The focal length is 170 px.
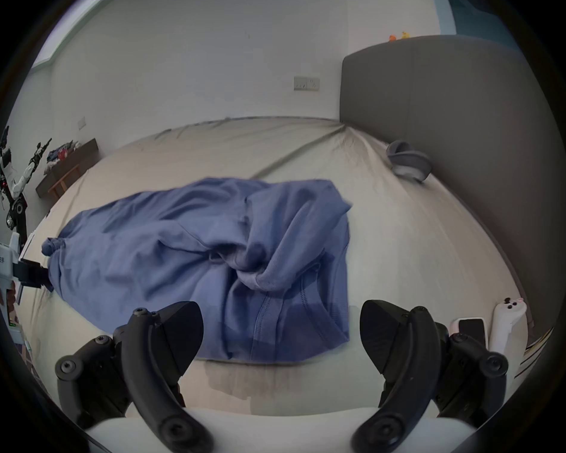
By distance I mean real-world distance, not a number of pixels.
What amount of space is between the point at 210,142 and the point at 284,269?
60.9cm

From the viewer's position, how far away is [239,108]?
984 mm

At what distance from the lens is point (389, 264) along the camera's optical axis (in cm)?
17.7

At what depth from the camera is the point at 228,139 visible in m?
0.568

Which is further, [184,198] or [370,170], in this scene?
[370,170]

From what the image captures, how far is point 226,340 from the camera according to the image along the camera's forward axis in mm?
145

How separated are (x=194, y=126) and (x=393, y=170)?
1192mm

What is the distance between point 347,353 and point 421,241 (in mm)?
200

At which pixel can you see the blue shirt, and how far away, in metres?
[192,263], 0.205 metres

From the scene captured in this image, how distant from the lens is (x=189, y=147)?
21.39 inches

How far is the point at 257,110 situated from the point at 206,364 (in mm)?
1309

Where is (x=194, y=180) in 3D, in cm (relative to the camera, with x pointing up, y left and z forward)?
(9.9, 19.2, 32.9)

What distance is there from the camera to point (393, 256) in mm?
185

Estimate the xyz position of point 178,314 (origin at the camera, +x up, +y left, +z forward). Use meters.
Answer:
(-0.061, 0.072, 0.093)

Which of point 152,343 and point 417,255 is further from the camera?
point 417,255

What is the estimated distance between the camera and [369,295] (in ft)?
0.498

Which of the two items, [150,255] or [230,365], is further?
[150,255]

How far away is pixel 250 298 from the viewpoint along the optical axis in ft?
0.584
